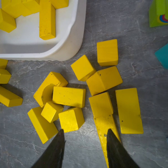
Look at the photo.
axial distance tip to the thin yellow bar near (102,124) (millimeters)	42
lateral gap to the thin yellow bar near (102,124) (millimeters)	right: 27
